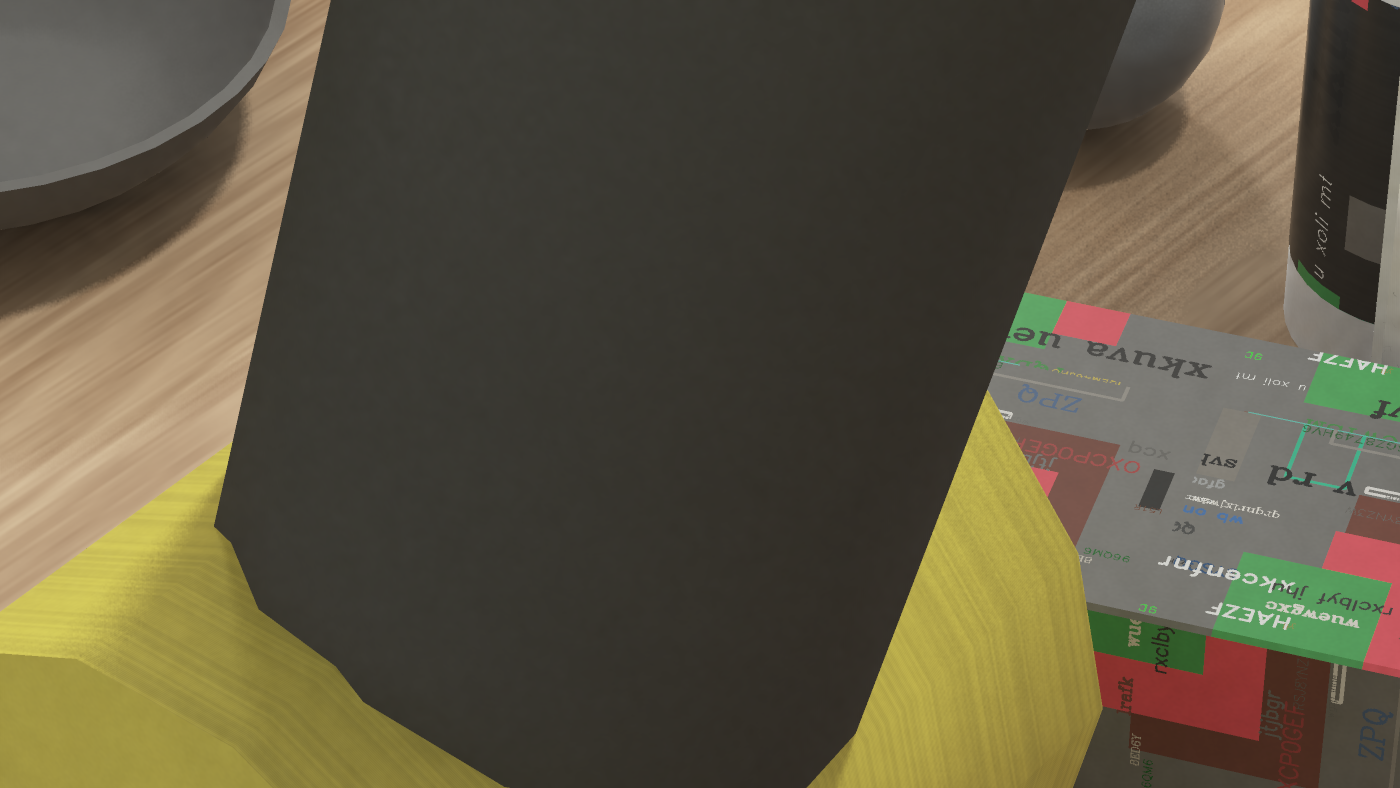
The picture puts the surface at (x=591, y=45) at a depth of 20 inches.
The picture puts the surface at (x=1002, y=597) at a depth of 26 inches.
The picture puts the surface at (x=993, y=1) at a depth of 20 inches.
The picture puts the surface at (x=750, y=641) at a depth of 23 inches.
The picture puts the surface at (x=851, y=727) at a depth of 25 inches.
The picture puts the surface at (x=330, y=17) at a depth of 22 inches.
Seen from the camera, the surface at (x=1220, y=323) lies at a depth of 36 inches.
